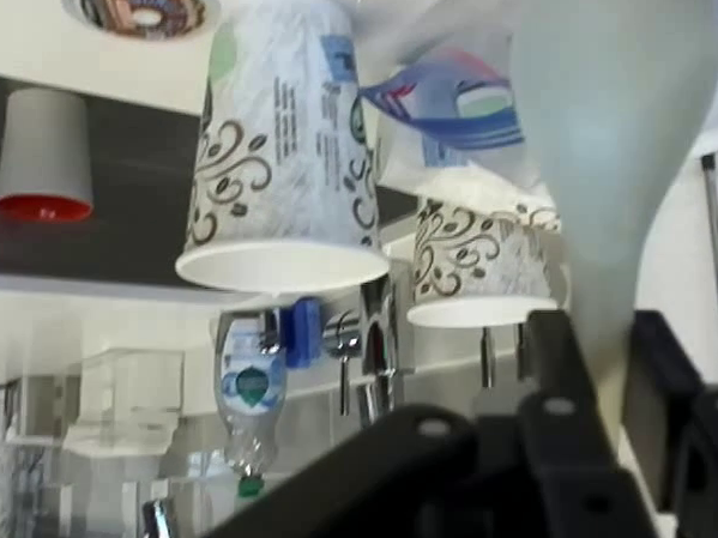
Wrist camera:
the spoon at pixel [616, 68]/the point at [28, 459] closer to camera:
the spoon at pixel [616, 68]
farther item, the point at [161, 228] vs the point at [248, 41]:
the point at [161, 228]
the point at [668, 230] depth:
455 mm
